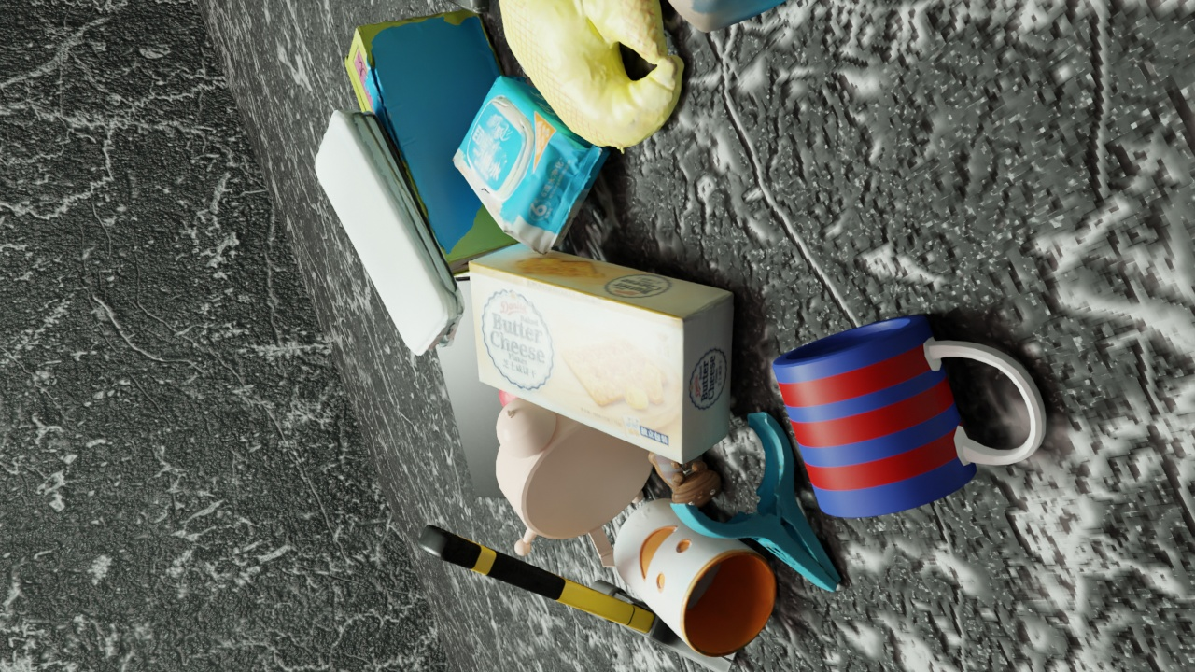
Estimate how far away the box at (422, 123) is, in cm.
76.5
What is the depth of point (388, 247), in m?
0.691
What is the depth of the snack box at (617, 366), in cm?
61.7
